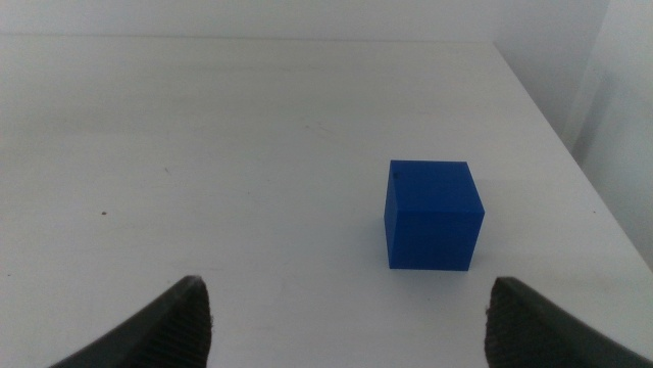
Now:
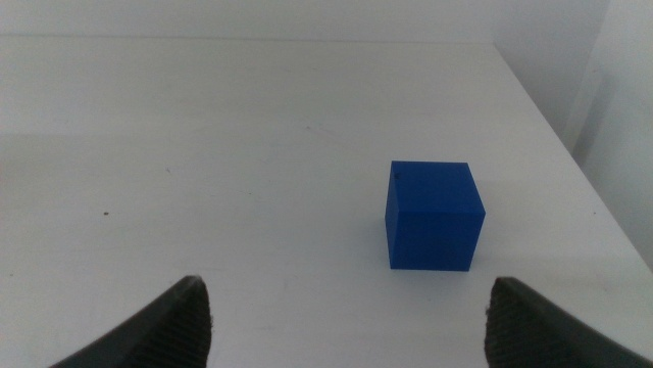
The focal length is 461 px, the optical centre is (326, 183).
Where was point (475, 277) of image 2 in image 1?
[475, 277]
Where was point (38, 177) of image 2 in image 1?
[36, 177]
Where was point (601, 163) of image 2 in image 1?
[601, 162]
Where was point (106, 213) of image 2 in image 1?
[104, 212]
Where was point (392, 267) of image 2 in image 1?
[391, 266]
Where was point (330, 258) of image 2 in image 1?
[328, 257]
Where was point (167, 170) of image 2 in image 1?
[166, 169]
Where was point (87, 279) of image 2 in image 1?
[85, 279]
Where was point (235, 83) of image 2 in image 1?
[233, 82]
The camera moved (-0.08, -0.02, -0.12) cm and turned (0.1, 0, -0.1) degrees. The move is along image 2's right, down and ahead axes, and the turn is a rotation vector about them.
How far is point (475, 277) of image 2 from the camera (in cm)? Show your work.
In image 1: (475, 277)
Lens distortion: small
Corrected for the turn = (475, 277) rotated by (-0.1, 0, 0.1) degrees = (475, 278)
Parallax in y = 278 - 277 = 1 px, too small to triangulate
Estimated depth ≈ 30.4 cm
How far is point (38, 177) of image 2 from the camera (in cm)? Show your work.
In image 1: (36, 177)
Lens distortion: small
Corrected for the turn = (36, 177) rotated by (-0.1, 0, 0.1) degrees = (36, 177)
Parallax in x = 36 - 38 = -2 px, too small to triangulate
Estimated depth ≈ 37.0 cm
